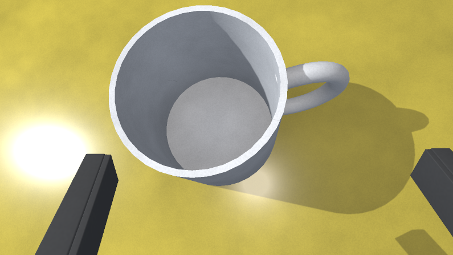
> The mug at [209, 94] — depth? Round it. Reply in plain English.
Looking through the camera, the mug at [209, 94] is about 0.22 metres away.
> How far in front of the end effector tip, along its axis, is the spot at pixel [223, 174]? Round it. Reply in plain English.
Along the tool axis, the spot at pixel [223, 174] sits beyond the tool tip by 0.03 metres.
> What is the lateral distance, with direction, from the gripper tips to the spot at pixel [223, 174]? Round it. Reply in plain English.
The left-right offset of the spot at pixel [223, 174] with respect to the end effector is 0.01 metres left.
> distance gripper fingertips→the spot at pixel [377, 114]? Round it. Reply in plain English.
The Euclidean distance from the gripper fingertips to the spot at pixel [377, 114] is 0.16 metres.
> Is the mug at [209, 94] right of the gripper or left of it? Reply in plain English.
Relative to my fingers, the mug at [209, 94] is on my left.
